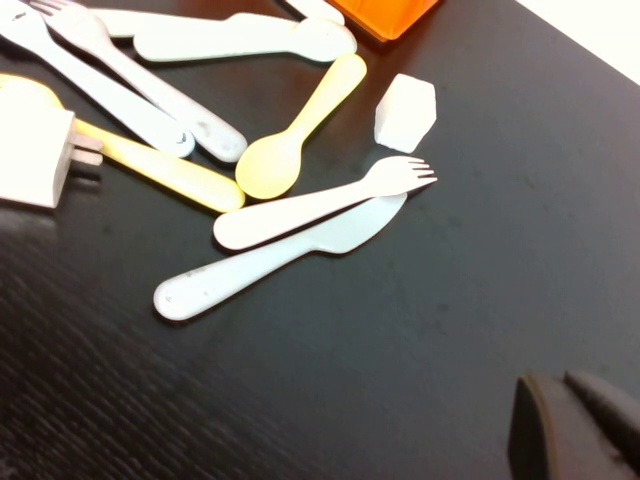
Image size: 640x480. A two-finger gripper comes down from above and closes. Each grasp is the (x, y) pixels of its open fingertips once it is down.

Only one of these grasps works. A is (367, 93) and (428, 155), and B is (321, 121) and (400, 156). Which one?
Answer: A

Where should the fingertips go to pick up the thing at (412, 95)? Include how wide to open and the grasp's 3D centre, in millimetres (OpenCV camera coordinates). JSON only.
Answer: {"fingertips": [[363, 111], [432, 135]], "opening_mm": 51, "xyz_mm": [53, -86, 404]}

